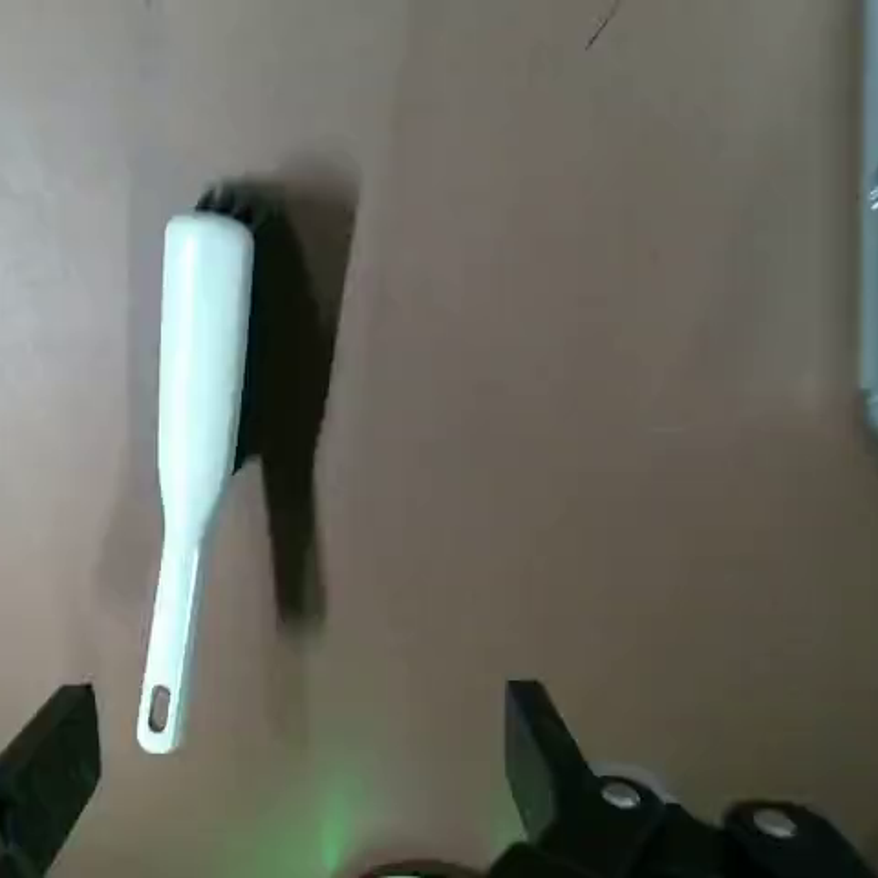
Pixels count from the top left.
Operator: camera to the slim white brush handle at 207,246 distance pls
Give it in mm. A rough figure will do.
Robot: Looking through the camera, the slim white brush handle at 207,246 is about 291 mm away.
Operator: Tell me the sideways offset of the slim white brush handle at 207,246 relative to the end effector. Give it in mm. A rough figure will do.
Robot: Measured sideways from the fingers, the position of the slim white brush handle at 207,246 is 49 mm to the left.
Operator: In the robot's wrist image, does the tool tip move up or down to aim at the slim white brush handle at 207,246?
Robot: Pointing the TCP at the slim white brush handle at 207,246 means moving it in the image up.
